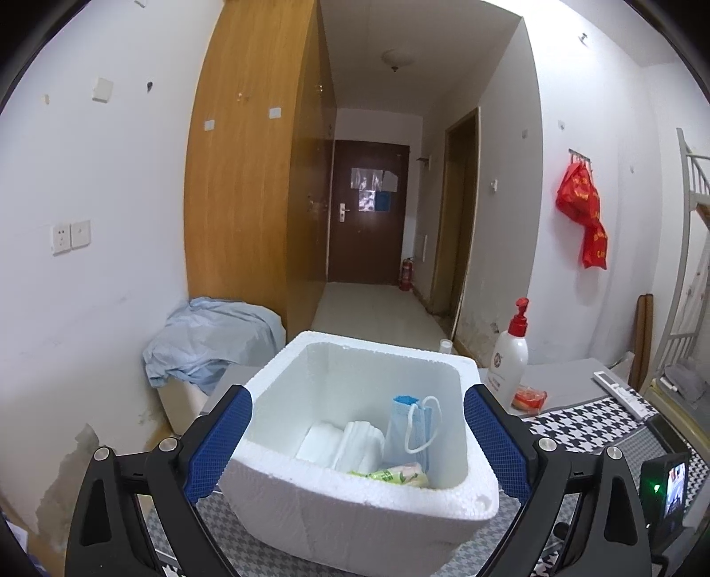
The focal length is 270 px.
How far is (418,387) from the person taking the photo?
259mm

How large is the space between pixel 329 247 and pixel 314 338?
3637 mm

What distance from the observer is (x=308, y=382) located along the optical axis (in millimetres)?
256

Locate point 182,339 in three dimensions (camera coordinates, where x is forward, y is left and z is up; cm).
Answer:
(100.7, 75.8, -13.5)

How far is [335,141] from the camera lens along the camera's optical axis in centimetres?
326.8

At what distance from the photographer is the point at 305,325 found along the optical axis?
2.081 m

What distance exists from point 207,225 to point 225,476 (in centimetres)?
138.1

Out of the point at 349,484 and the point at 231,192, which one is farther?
the point at 231,192

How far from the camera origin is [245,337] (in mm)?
1087

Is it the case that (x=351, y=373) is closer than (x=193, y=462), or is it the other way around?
(x=193, y=462)

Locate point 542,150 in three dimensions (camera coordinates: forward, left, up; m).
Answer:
(1.011, -0.973, 0.831)

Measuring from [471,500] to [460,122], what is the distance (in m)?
2.699

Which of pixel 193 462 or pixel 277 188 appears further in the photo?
pixel 277 188

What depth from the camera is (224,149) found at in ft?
3.538

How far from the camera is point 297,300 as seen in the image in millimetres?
1697

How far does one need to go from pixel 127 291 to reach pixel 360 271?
3.277 meters

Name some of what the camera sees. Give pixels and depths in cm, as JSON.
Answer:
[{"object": "foam box", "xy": [355, 511], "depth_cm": 10.8}]

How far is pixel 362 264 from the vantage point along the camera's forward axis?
152.58 inches
